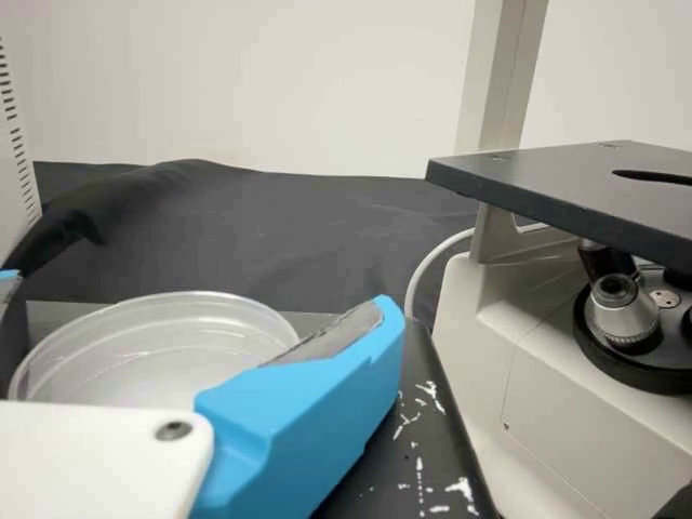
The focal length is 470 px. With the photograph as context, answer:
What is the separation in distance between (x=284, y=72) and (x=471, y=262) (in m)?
0.834

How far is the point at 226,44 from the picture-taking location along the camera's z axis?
0.976 m

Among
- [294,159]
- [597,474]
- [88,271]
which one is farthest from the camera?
[294,159]

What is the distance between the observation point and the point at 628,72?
88.9 cm

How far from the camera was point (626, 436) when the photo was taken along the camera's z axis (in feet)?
0.706

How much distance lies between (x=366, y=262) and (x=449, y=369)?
0.261 meters

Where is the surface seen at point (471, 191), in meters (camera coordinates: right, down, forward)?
(0.060, -0.032, 0.224)

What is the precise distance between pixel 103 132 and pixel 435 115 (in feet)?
2.438

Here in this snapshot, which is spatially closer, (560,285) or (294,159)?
(560,285)

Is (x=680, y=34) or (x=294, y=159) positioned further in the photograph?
(x=294, y=159)

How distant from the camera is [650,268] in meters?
0.246

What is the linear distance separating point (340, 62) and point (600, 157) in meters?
0.803

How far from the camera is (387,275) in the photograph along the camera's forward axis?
21.07 inches

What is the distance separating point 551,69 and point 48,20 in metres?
1.021

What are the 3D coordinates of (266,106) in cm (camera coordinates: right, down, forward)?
(-17.4, -32.9, 102.4)

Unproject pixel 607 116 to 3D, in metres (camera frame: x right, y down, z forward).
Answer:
(0.507, -0.277, 0.928)

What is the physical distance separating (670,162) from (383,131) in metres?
0.804

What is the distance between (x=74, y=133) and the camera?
1084mm

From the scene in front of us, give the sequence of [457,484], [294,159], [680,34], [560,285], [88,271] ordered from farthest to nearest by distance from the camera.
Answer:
[294,159]
[680,34]
[88,271]
[560,285]
[457,484]

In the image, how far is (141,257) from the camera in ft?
1.881

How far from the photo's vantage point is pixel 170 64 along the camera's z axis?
100.1 cm

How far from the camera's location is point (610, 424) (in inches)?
8.71
